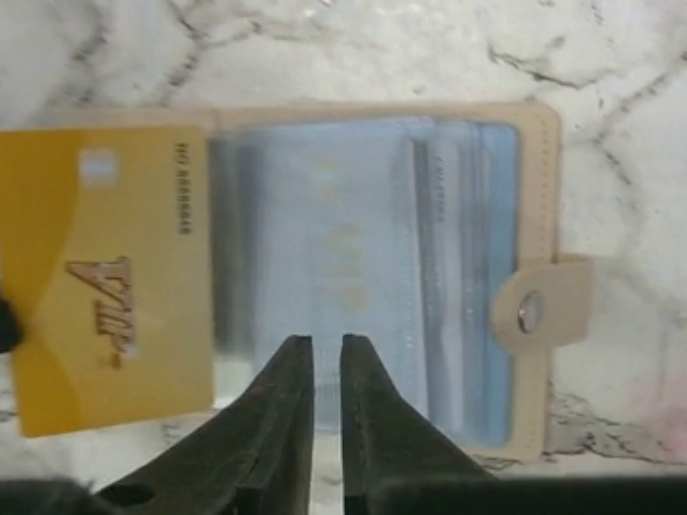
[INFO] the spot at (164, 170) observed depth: 19.5 centimetres
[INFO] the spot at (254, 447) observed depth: 8.9 centimetres
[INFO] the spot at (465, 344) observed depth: 22.3 centimetres
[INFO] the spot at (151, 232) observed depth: 19.9 centimetres
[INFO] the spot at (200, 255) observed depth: 20.7 centimetres
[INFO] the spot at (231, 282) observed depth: 23.0 centimetres
